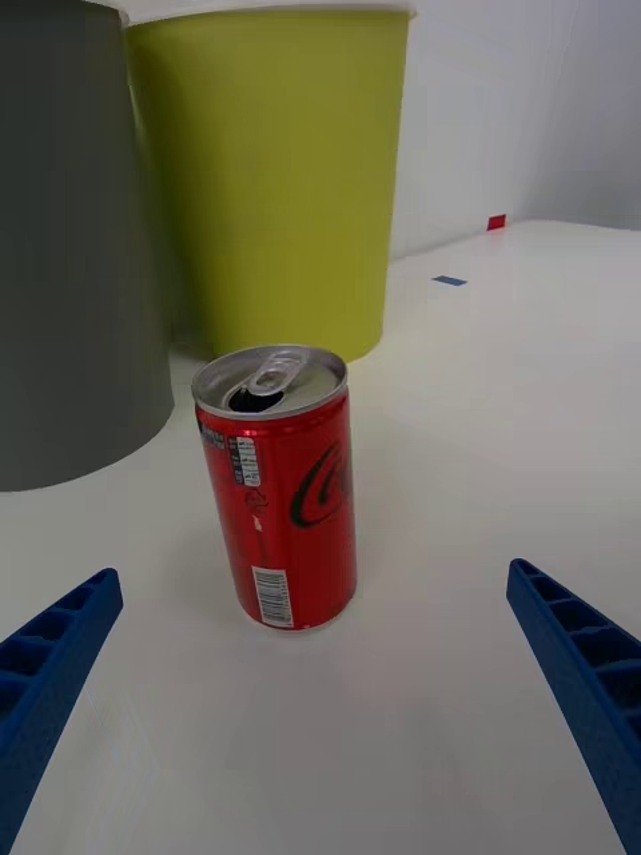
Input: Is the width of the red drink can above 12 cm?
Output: No
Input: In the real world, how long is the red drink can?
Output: The estimate for the length of the red drink can is 11.0 cm.
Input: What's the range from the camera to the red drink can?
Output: In this image, the depth of the red drink can is roughly 16.9 cm.
